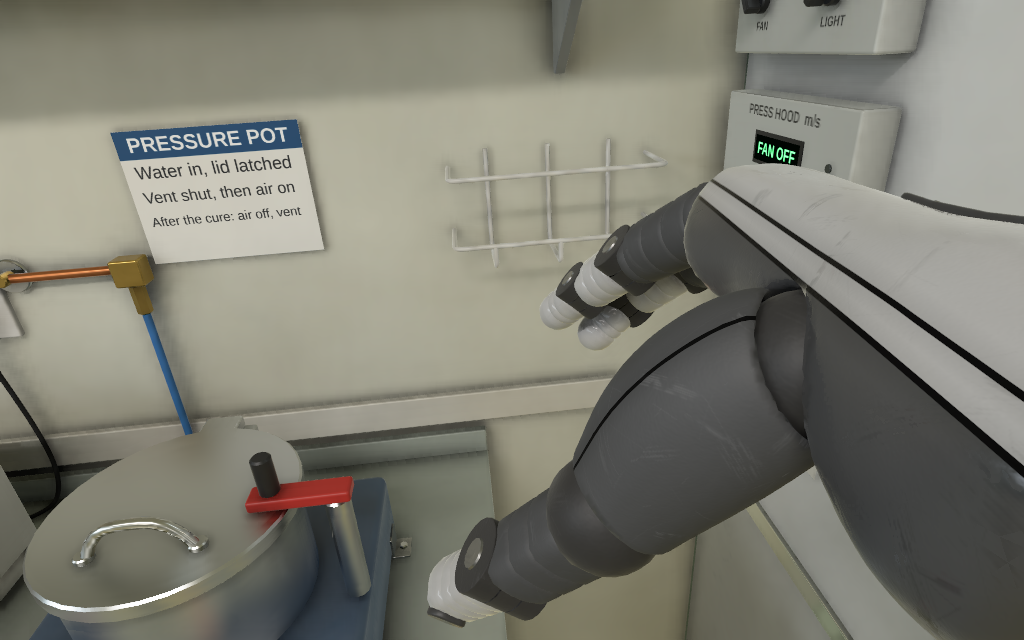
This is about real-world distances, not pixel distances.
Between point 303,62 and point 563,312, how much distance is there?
597 millimetres

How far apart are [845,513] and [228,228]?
2.532 feet

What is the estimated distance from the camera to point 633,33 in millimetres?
676

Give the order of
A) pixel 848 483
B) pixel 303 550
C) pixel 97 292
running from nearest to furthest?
pixel 848 483 < pixel 303 550 < pixel 97 292

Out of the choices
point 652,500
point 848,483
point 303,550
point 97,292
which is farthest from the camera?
point 97,292

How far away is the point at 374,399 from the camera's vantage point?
2.793ft

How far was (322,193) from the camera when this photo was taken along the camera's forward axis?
2.353 ft

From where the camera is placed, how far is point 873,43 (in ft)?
1.451

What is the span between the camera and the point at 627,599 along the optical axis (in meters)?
1.096

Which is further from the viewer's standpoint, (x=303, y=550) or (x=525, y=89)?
(x=525, y=89)

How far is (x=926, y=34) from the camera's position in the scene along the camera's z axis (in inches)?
17.17

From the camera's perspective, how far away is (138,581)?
17.49 inches

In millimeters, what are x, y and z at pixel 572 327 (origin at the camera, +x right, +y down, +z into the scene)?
(88, 11, 834)

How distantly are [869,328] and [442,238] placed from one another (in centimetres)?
71.4

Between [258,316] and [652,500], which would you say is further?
[258,316]

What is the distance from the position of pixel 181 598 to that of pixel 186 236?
1.470 ft

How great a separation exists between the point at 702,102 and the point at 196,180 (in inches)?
24.65

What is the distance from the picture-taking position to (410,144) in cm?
70.3

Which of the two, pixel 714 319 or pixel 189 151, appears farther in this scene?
pixel 189 151

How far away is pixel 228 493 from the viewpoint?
529 millimetres

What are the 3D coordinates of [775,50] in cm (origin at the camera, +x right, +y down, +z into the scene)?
(26.4, -27.0, 57.5)

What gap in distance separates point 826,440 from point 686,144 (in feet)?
2.411

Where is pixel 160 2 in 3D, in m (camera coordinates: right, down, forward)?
(-0.377, -0.340, 0.615)
